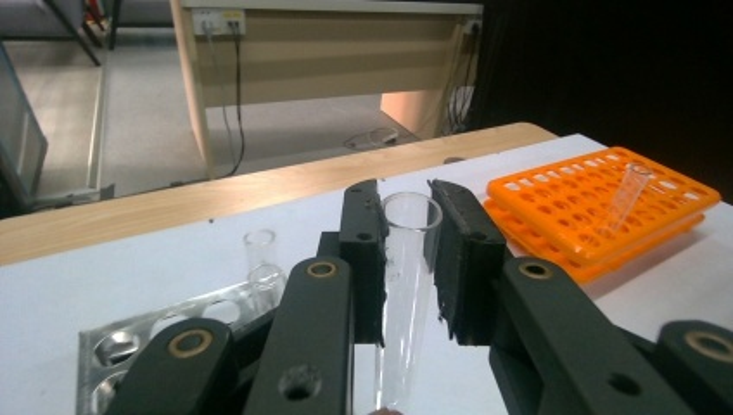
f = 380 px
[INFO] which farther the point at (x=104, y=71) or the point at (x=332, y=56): The point at (x=104, y=71)
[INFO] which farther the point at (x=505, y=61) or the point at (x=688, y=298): The point at (x=505, y=61)
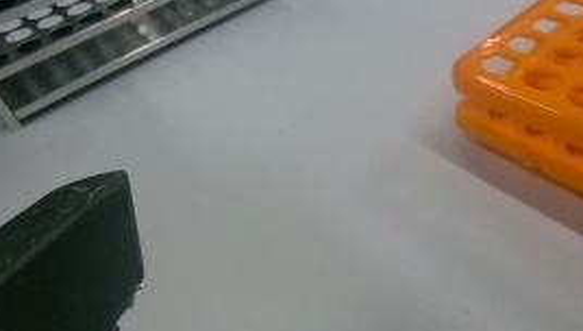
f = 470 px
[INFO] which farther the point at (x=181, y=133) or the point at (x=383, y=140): The point at (x=181, y=133)
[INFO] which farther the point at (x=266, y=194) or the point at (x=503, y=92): The point at (x=266, y=194)
